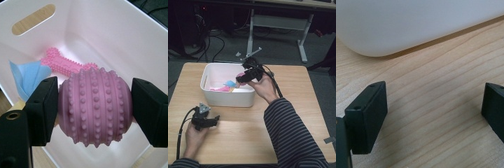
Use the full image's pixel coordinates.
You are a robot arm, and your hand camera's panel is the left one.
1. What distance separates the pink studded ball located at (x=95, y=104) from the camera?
about 9.0 cm
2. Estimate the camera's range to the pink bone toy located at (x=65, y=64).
about 29.1 cm
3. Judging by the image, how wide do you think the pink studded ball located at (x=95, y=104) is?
about 4.6 cm
